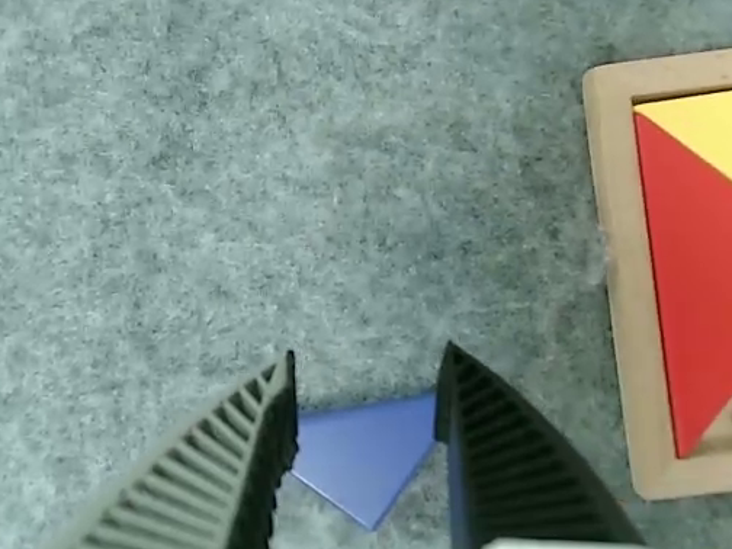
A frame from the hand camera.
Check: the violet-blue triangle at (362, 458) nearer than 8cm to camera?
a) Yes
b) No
b)
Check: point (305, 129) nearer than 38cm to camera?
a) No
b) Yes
b)
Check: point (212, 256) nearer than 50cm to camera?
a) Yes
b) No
a)
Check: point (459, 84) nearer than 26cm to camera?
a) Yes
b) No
a)
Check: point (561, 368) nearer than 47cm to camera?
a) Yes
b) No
a)
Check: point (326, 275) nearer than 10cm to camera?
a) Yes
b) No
b)
